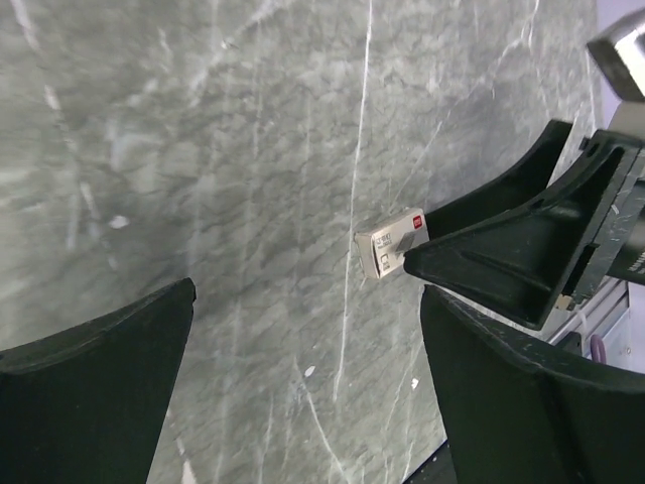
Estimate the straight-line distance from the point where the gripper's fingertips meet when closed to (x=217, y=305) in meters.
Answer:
0.080

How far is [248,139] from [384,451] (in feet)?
0.801

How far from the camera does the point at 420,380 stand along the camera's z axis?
316 millimetres

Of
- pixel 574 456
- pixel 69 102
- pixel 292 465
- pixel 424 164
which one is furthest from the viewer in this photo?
pixel 424 164

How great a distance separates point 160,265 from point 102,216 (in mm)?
34

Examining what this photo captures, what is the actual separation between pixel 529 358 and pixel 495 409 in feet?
0.047

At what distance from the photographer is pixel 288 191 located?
9.16 inches

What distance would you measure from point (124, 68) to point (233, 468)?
0.215 m

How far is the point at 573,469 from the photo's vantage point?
6.3 cm

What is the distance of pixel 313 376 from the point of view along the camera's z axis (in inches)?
9.91

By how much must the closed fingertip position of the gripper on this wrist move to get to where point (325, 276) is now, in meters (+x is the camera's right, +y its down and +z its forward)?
(0.008, 0.003, 0.103)

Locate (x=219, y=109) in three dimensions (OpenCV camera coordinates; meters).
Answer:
(-0.053, -0.070, 0.205)

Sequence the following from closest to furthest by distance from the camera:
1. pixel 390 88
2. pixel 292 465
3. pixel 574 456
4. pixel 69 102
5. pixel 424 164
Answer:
pixel 574 456, pixel 69 102, pixel 292 465, pixel 390 88, pixel 424 164

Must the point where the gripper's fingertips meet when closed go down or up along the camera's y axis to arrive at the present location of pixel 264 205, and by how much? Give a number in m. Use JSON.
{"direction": "up", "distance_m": 0.040}

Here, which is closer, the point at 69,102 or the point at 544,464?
the point at 544,464

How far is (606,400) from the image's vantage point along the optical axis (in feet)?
0.171

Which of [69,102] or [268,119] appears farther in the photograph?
[268,119]

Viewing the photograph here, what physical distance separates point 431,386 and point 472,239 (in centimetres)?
16.3

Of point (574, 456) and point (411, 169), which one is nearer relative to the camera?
point (574, 456)

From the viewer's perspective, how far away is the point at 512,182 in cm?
26.8

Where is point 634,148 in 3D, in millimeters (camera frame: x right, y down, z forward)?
(138, -42, 172)

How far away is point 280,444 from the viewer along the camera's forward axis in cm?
24.0

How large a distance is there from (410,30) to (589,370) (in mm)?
280

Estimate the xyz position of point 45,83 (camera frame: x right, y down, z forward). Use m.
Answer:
(-0.113, -0.066, 0.160)

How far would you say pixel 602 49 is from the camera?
0.216 metres

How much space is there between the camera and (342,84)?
251mm

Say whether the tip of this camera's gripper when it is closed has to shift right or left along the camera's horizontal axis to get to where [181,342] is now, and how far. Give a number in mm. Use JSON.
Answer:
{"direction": "left", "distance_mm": 43}
